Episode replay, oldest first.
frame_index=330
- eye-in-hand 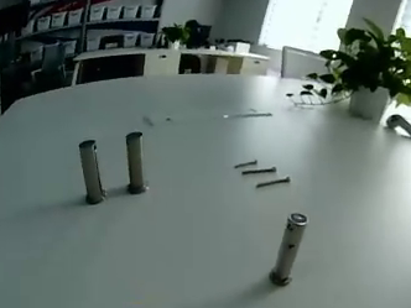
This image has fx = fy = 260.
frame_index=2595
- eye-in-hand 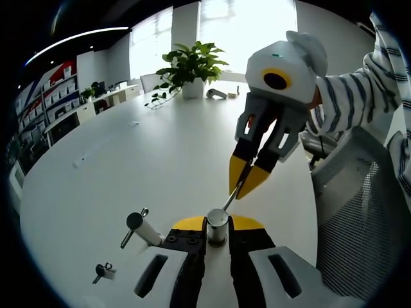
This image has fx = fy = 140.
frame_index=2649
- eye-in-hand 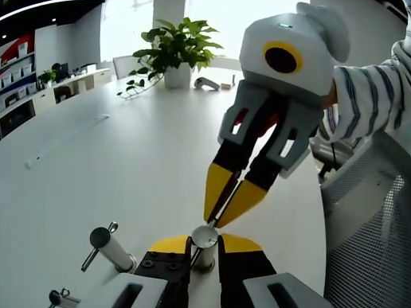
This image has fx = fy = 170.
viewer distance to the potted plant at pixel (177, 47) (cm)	63
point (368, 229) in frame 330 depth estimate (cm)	24
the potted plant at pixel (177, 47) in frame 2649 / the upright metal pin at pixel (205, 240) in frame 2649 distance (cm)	76
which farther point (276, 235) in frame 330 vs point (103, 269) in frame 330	point (276, 235) in frame 330
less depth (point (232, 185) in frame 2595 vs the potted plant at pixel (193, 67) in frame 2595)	point (232, 185) in frame 2595
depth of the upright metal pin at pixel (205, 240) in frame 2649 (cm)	11
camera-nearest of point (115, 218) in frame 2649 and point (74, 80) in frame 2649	point (115, 218) in frame 2649
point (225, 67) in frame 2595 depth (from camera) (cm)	207
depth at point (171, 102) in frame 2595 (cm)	68
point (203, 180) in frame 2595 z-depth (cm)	24
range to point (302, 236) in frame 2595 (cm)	15
